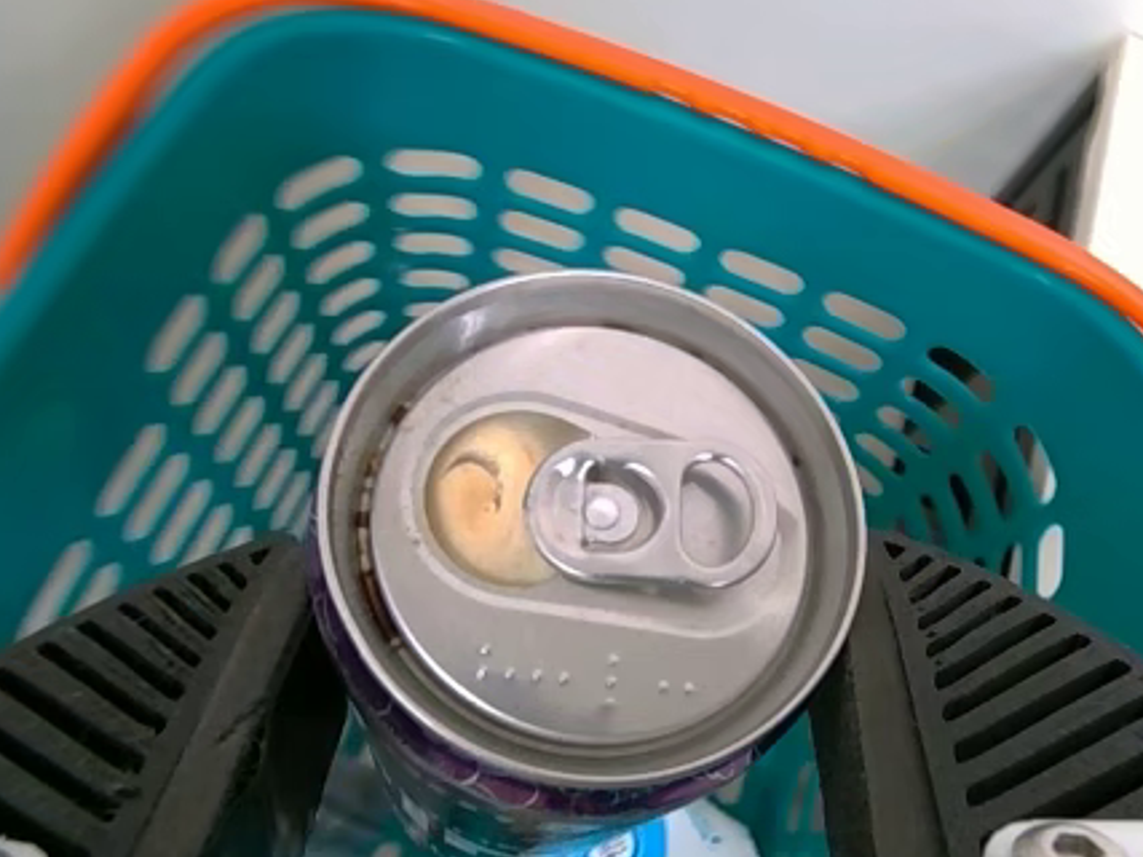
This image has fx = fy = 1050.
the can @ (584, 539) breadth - 58 mm
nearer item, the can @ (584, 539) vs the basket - the can
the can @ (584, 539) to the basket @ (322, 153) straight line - 218 mm
